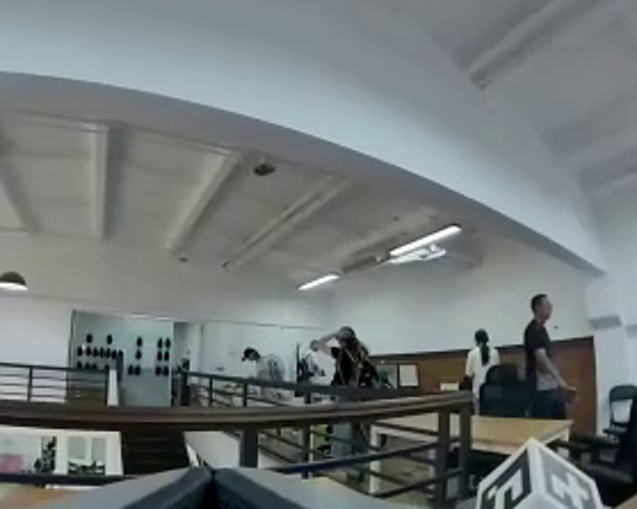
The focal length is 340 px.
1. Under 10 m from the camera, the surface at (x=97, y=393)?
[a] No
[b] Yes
b
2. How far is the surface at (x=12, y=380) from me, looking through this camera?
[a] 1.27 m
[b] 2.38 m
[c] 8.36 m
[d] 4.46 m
d
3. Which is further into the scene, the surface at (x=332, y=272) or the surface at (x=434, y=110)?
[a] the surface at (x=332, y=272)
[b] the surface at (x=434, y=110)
a
